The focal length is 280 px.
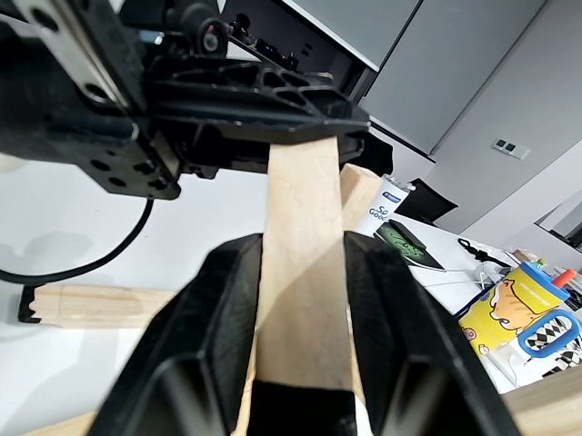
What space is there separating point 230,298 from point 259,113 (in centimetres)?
7.0

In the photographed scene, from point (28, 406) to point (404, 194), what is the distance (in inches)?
29.26

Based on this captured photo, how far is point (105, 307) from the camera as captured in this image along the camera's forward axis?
266 millimetres

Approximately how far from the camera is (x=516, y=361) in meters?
0.547

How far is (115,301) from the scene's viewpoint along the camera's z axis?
269 millimetres

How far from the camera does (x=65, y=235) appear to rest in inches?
12.10

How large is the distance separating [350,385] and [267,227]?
0.175 feet

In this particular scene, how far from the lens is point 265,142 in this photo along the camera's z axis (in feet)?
0.343

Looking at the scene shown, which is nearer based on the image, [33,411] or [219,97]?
[219,97]

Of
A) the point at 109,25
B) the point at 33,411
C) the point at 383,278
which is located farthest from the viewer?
the point at 33,411

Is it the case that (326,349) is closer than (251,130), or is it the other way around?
(326,349)

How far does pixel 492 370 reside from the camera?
55.9 centimetres

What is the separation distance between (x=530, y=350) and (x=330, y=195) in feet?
2.004

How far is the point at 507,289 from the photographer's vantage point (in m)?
0.492

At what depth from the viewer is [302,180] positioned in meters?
0.099

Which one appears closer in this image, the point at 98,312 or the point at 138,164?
the point at 138,164

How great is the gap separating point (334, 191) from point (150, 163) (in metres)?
0.073

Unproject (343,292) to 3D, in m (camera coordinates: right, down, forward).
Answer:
(0.015, 0.019, 0.085)

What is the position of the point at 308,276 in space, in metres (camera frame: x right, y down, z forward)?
(0.004, 0.014, 0.087)

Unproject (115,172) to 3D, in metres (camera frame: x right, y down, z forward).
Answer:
(-0.075, -0.025, 0.116)

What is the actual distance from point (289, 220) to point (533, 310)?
56.5 cm

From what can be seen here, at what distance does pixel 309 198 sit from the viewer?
96 millimetres

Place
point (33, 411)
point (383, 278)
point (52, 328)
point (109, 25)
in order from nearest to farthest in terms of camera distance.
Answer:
point (383, 278) → point (109, 25) → point (33, 411) → point (52, 328)
